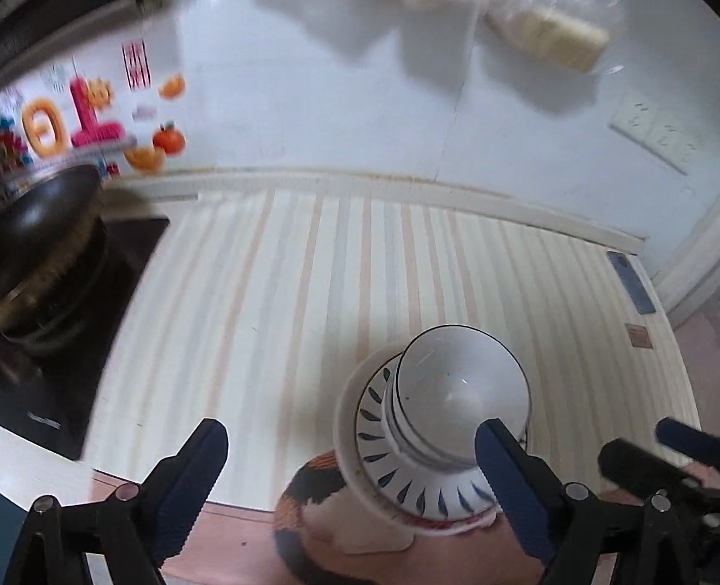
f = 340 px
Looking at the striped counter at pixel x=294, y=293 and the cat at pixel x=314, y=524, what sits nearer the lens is the cat.
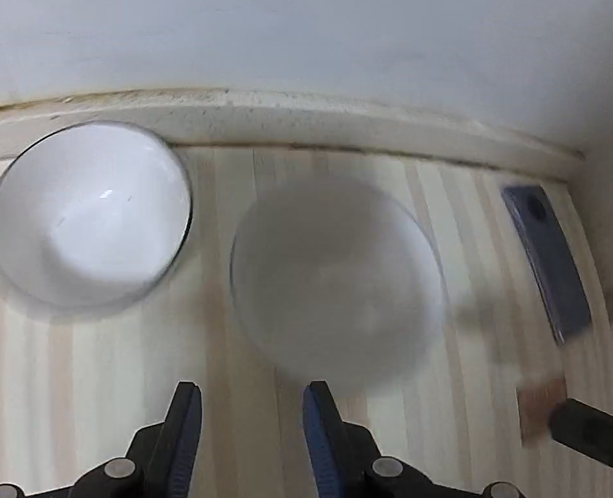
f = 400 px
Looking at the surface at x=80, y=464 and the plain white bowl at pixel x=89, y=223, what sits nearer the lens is the surface at x=80, y=464.
